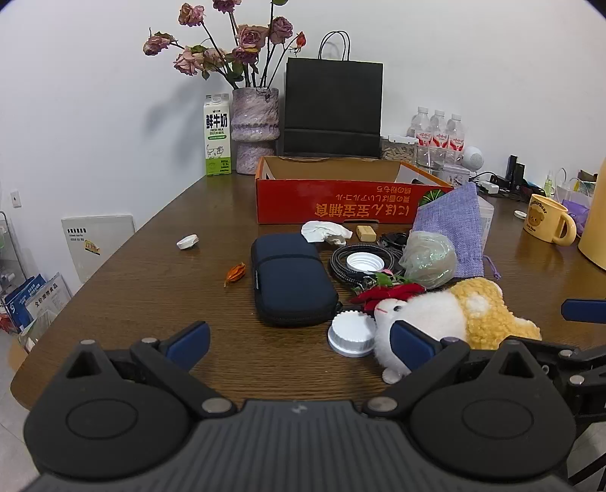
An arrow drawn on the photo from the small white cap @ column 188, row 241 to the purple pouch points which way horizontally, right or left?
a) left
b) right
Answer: b
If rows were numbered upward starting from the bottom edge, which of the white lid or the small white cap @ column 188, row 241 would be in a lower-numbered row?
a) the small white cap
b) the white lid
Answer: b
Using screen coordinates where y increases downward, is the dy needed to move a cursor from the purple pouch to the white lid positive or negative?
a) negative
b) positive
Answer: b
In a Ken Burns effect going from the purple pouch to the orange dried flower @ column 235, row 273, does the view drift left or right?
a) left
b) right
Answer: a
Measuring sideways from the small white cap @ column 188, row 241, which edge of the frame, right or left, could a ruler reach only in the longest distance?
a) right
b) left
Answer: a
